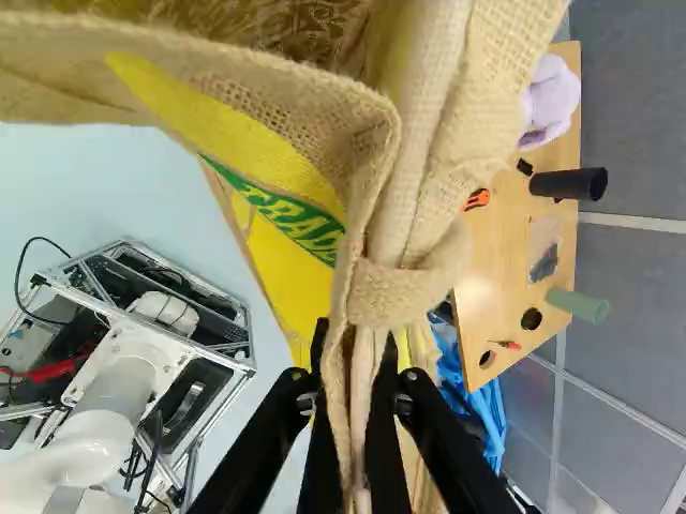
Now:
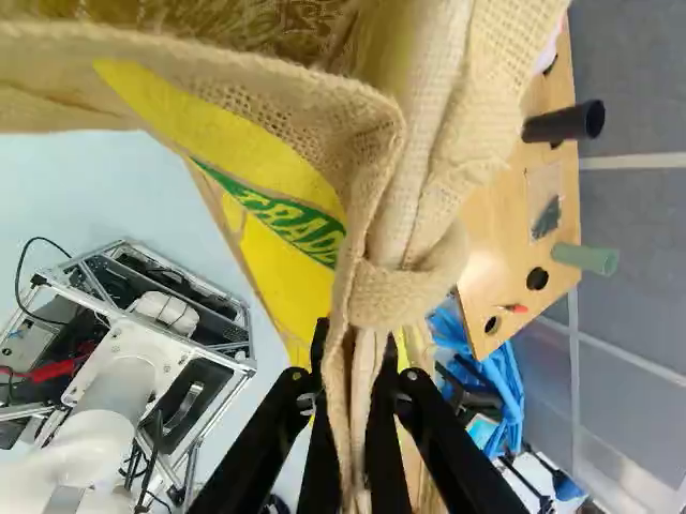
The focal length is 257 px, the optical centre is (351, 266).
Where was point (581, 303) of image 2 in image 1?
[569, 345]
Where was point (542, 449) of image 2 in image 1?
[518, 483]
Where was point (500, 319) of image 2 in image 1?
[493, 354]
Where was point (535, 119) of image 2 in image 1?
[542, 174]
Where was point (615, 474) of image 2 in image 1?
[587, 513]
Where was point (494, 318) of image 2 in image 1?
[489, 353]
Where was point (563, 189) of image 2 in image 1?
[562, 240]
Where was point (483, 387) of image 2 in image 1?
[469, 416]
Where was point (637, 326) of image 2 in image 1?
[620, 373]
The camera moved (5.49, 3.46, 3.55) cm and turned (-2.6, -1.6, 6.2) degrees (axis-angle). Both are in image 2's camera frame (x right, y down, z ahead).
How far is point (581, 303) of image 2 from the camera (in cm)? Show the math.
Same point in image 1: (569, 345)
Lens distortion: small
Corrected for the turn = (569, 345) rotated by (2.6, 1.6, -6.2) degrees = (586, 310)
Parallax in y = 310 - 303 = 7 px, too small to triangulate
Depth by eye ≈ 112.2 cm
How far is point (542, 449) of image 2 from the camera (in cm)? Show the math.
Same point in image 1: (518, 483)
Lens distortion: small
Corrected for the turn = (518, 483) rotated by (2.6, 1.6, -6.2) degrees = (544, 449)
Parallax in x = 544 - 542 = 2 px, too small to triangulate
Depth by eye ≈ 204.4 cm
